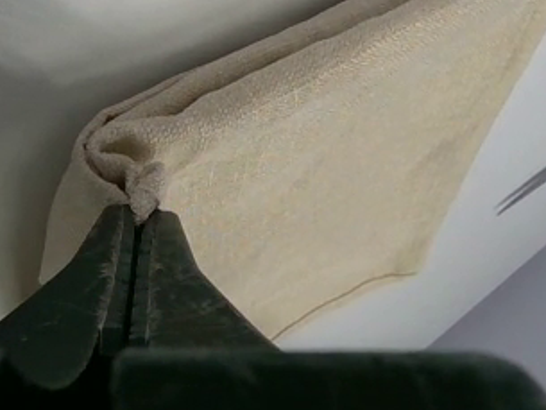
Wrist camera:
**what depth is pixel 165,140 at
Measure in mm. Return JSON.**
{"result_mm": 166}

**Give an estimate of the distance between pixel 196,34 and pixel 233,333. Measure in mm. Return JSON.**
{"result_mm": 102}

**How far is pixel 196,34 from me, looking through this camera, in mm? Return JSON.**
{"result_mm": 167}

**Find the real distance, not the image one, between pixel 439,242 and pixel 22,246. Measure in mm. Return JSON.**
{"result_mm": 344}

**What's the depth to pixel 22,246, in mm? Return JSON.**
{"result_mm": 185}

